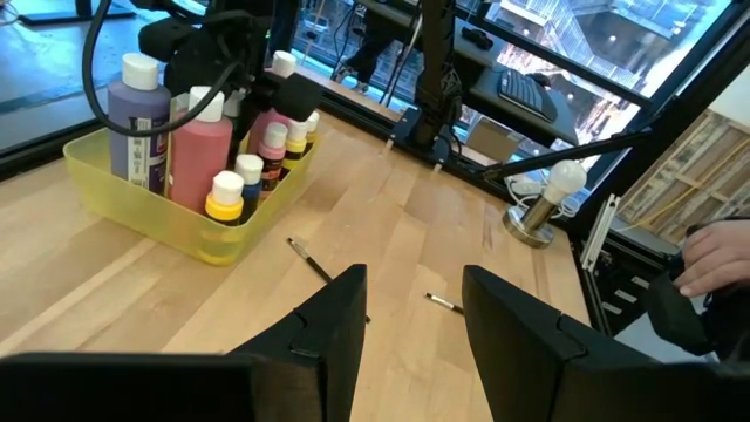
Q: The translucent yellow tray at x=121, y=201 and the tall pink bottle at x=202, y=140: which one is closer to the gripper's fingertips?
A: The tall pink bottle.
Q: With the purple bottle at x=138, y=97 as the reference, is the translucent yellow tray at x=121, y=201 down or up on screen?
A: Down.
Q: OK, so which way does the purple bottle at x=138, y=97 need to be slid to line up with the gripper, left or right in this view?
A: Right.
